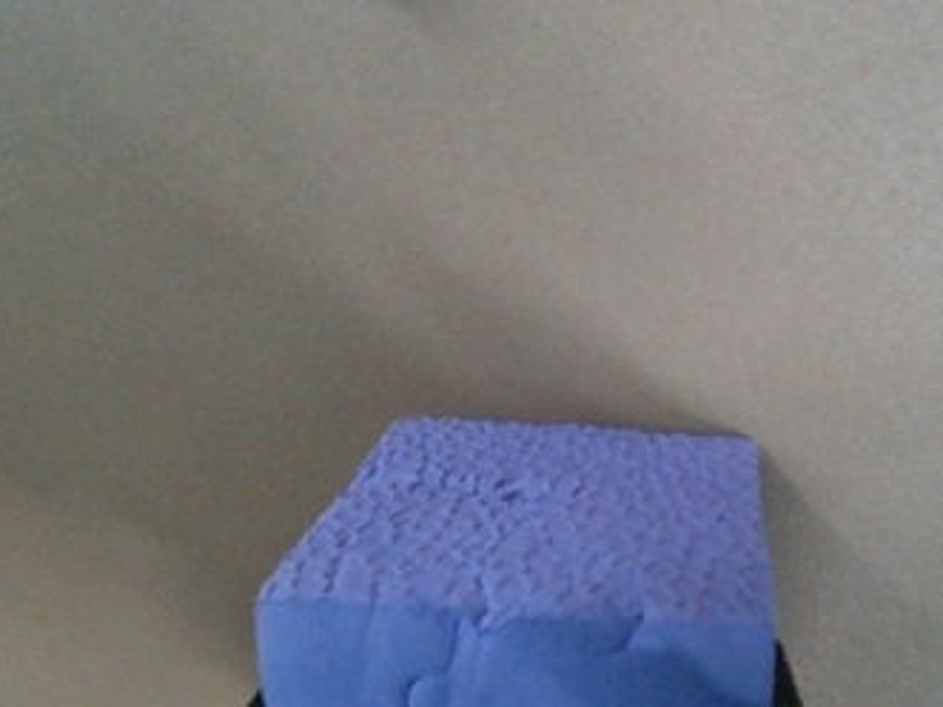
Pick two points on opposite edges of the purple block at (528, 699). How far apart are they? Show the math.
True size ≈ 5.7 cm
Edge pixels: (269, 699), (767, 699)
Apparent size = 767 − 269 = 498 px
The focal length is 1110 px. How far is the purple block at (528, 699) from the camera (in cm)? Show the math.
Depth = focal length × true size / apparent size = 1110 × 5.7 / 498 = 12.7 cm
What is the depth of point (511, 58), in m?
0.16
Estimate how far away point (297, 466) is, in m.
0.18
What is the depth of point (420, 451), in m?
0.16
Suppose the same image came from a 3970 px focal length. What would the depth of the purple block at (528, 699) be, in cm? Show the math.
Depth = focal length × true size / apparent size = 3970 × 5.7 / 498 = 45.4 cm
